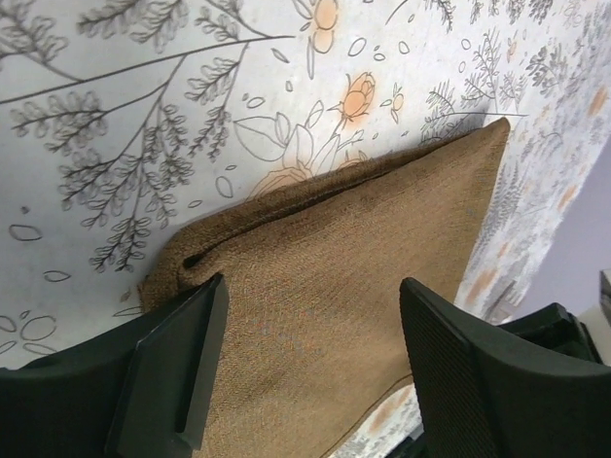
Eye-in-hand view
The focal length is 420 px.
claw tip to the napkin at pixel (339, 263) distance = 48 millimetres
